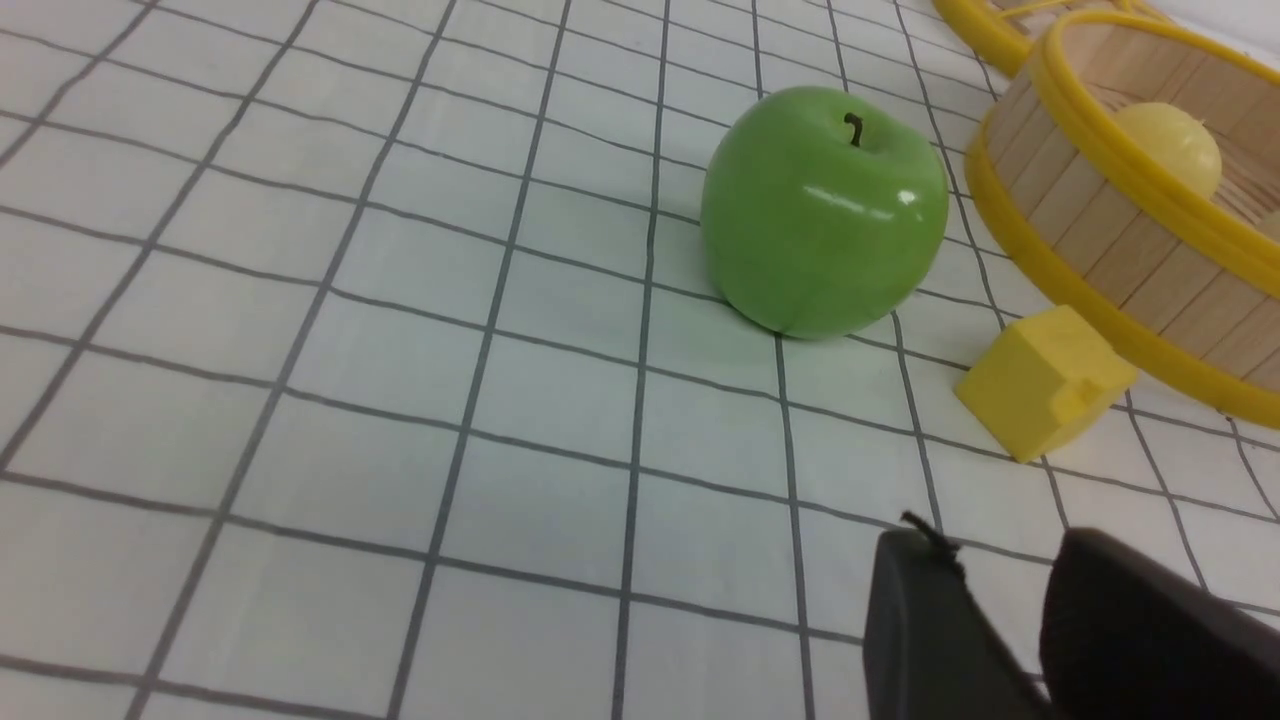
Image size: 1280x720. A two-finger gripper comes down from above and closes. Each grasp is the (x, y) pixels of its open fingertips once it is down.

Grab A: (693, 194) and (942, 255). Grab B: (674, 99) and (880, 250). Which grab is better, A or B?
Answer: A

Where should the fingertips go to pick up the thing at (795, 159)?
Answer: [[692, 153], [939, 283]]

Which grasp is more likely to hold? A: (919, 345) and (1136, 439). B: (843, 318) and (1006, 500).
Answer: A

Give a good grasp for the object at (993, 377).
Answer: [[970, 330], [1098, 480]]

